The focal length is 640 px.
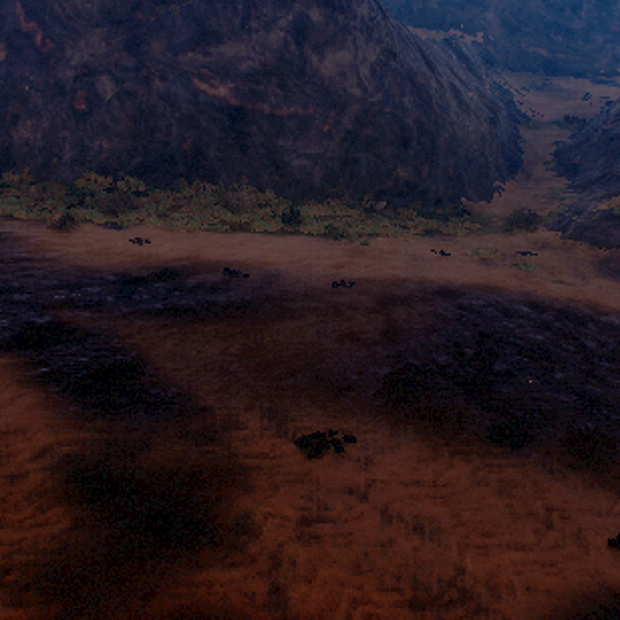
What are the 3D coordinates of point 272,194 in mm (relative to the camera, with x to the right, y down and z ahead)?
(-1401, -4143, 24335)

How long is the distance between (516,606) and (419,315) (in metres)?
8.65

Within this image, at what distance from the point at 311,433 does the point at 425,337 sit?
4781 millimetres

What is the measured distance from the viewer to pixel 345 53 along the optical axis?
2785cm

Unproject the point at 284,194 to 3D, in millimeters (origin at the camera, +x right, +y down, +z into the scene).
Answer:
(-963, -4178, 24553)

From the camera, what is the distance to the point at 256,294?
13.8 m

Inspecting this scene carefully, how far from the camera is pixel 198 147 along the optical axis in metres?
25.1

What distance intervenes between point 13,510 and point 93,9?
25.9 metres

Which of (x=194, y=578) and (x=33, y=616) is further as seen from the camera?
(x=194, y=578)

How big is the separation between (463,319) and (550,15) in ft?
161

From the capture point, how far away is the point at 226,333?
11452 mm

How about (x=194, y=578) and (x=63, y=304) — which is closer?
(x=194, y=578)

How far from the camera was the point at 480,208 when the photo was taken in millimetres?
27730

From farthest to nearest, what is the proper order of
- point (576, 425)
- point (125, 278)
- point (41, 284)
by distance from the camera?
point (125, 278), point (41, 284), point (576, 425)

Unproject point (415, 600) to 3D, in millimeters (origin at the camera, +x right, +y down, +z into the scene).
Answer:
(930, 2578, 5463)

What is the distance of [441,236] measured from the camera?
22.4 meters

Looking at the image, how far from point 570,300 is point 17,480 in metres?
13.3

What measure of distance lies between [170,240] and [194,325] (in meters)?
6.74

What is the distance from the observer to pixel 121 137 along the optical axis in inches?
962

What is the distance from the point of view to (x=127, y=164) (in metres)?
24.0

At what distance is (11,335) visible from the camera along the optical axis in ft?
34.0

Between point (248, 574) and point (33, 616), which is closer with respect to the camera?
point (33, 616)

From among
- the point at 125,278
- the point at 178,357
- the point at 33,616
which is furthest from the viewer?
the point at 125,278
